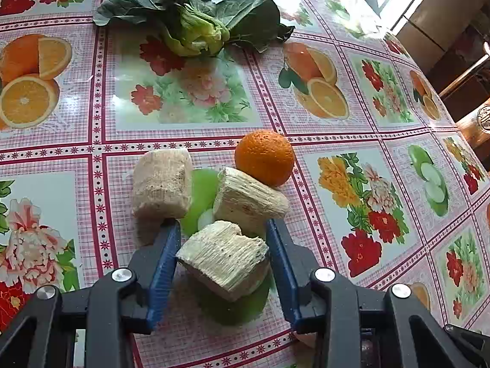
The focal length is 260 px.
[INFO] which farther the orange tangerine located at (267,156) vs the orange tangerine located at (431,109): the orange tangerine located at (431,109)
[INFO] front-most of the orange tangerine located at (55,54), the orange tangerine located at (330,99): the orange tangerine located at (55,54)
